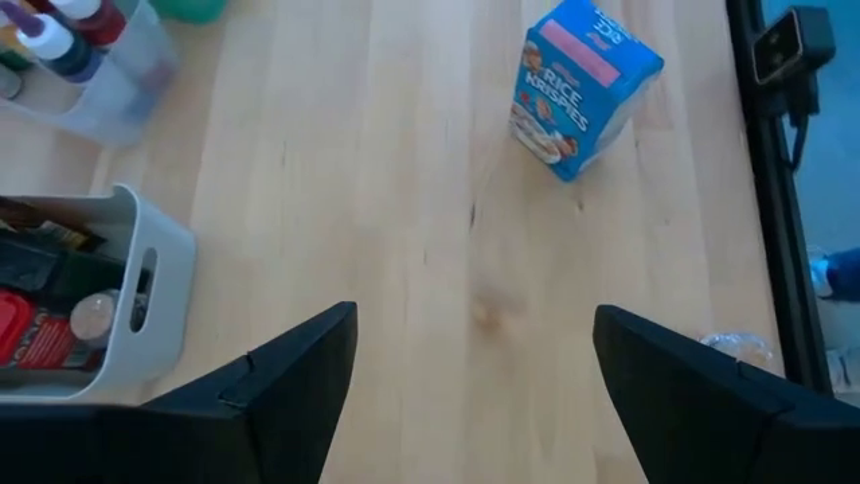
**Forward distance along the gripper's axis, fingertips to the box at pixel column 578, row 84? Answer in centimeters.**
Something like 18.4 centimeters.

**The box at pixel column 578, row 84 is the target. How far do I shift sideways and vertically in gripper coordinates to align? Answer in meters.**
You'd move 0.077 meters right and 0.058 meters up.

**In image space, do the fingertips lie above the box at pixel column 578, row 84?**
No.

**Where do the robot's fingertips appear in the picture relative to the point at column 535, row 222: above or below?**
In the picture, the robot's fingertips are below the point at column 535, row 222.

